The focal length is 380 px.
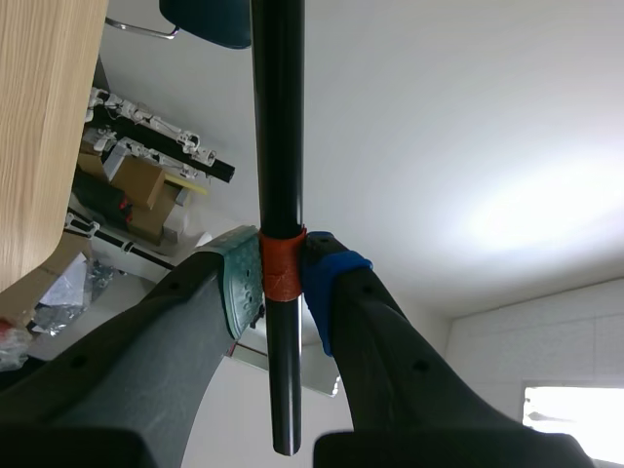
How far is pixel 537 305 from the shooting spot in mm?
2123

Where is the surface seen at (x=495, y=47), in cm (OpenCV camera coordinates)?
(50.0, -52.0, 106.2)

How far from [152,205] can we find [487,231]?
1.82m

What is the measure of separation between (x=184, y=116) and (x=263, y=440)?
1.88 meters

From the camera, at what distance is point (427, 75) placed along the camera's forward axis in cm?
121.2

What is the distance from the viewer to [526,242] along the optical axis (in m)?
1.76

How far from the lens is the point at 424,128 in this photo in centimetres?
139.6

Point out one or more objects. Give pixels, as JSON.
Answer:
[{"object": "rod", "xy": [278, 117]}]

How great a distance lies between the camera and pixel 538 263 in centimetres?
187.4

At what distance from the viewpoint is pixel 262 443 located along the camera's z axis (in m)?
2.26

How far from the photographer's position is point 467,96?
4.017 ft

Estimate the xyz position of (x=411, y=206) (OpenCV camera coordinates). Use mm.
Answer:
(446, -122, 1820)

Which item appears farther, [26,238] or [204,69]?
[204,69]

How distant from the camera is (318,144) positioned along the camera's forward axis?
5.489ft

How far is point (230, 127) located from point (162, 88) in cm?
33.1

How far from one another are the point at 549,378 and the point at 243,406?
1.69 m

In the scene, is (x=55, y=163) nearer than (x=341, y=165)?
Yes

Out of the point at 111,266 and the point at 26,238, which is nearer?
the point at 26,238
